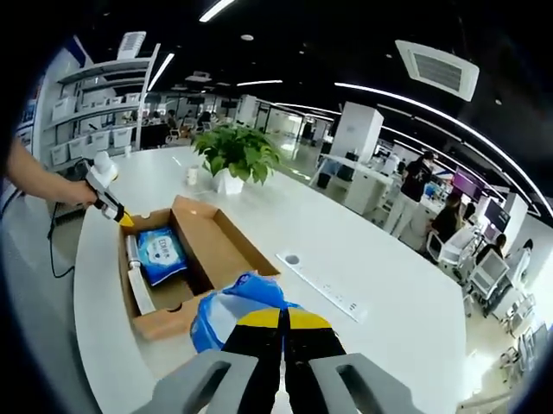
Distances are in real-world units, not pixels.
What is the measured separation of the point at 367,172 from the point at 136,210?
3269 mm

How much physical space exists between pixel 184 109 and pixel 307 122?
4.363 m

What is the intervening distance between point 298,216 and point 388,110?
5565 millimetres

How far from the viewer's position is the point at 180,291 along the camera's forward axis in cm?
32.3

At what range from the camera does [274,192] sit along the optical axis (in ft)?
3.030

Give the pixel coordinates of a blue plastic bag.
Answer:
[233,306]

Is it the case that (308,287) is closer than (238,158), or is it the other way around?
(308,287)

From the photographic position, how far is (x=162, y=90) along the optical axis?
3903 millimetres

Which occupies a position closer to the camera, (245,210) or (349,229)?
(245,210)

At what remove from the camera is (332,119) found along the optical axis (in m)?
5.239

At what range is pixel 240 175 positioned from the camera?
0.677 meters

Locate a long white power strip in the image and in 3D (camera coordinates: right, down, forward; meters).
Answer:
[324, 280], at (0.110, 0.157, 0.469)

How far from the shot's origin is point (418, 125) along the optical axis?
12.557 ft

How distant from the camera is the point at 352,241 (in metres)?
0.694

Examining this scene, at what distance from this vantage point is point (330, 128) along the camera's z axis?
17.468ft

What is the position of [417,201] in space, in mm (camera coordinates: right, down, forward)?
(1928, -307, 2109)

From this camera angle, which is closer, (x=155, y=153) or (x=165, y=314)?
(x=165, y=314)

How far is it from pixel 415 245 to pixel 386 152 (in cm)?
429.9

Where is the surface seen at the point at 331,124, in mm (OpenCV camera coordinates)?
(1576, -3250, 5286)
